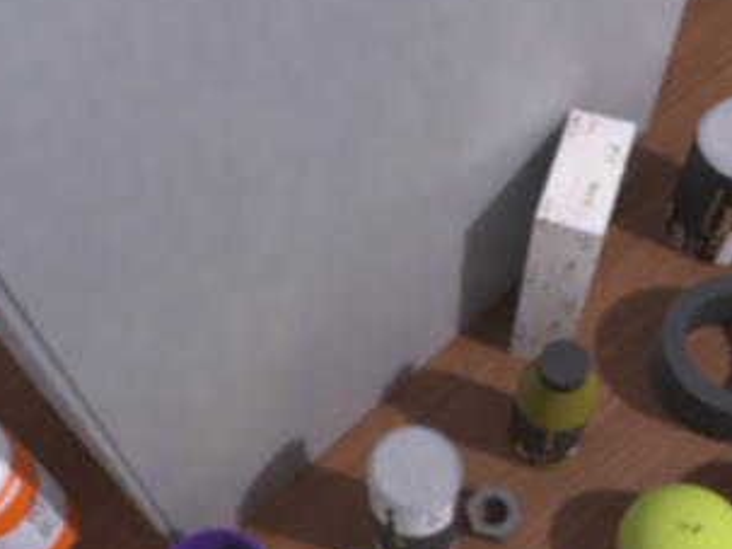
the point at (184, 523) depth value: 63.3cm
the point at (305, 395) z-depth: 64.0cm
the point at (699, 313) distance to camera: 74.1cm
closer: the can at (414, 497) or the point at (235, 499): the can at (414, 497)
